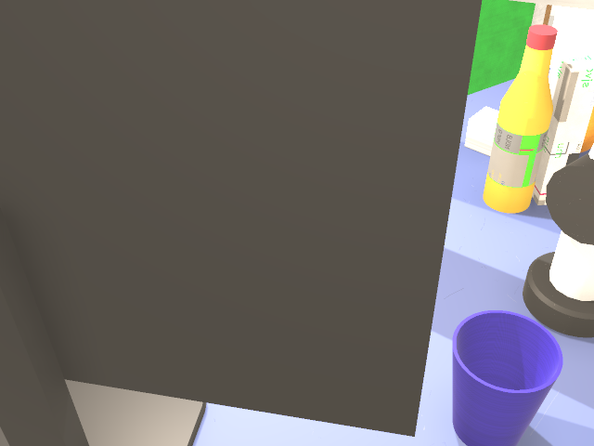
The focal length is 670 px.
Can you tell how far the spot at pixel x=421, y=186 is from the camera? A rough figure will do.
approximately 35 cm

is the camera less than 60 cm away from the box at x=566, y=114
(Y/N)
N

From where this photo was taken, how far away is the bottle at x=522, y=127? A rough figure will do.
approximately 78 cm

In terms of distance from the camera, by what margin does the spot at pixel x=339, y=368 exceed the spot at pixel x=432, y=188? A rough figure will do.
approximately 11 cm

what depth is the cup at x=504, y=364 at
A rough figure will do.
approximately 61 cm

76 cm: is the spot at pixel x=27, y=89 farther than that from the camera? (Y/N)
N

Would you say the spot at pixel x=216, y=98 lies more than 10 cm from where the camera is? (Y/N)
Y

Along the viewing direction, how far away is the spot at pixel x=184, y=129? A rough figure will do.
approximately 36 cm

